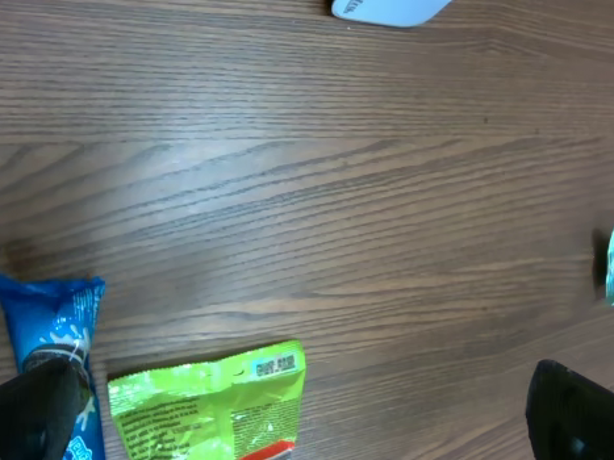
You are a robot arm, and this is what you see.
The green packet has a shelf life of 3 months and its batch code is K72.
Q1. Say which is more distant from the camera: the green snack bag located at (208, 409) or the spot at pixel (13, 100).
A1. The green snack bag located at (208, 409)

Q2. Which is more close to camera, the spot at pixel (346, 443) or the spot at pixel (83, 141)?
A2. The spot at pixel (83, 141)

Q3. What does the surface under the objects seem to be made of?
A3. It seems to be made of wood, or something with a wood-grain finish.

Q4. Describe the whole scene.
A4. A brown wood-grain surface fills most of the view, with a blue wrapper and a bright green packet near the lower left. Part of a white object shows at the top edge and a bit of something teal at the right edge. Dark gripper fingers reach in from the lower corners.

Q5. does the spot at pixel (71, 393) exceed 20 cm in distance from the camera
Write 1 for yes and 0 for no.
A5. 0

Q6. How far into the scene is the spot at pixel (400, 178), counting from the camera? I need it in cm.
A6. ~37.1 cm

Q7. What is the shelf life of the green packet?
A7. The green packet has a shelf life of 3 months.

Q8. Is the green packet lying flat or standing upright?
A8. The green packet is lying flat.

